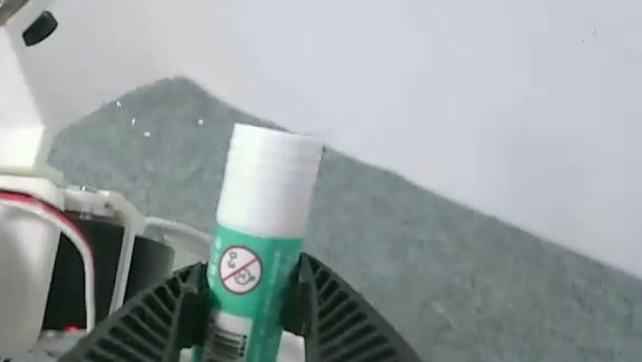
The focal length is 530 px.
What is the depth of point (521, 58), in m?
0.420
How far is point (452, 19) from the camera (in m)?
0.445
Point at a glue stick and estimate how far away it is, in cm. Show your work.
Pixel: (272, 165)
Edges: (209, 284), (283, 299)
Apparent size = √((283 - 209)² + (299 - 284)²) = 76 px
Actual size ≈ 1.8 cm
Depth = focal length × actual size / apparent size = 530 × 1.8 / 76 = 12.6 cm
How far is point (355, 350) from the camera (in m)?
0.095
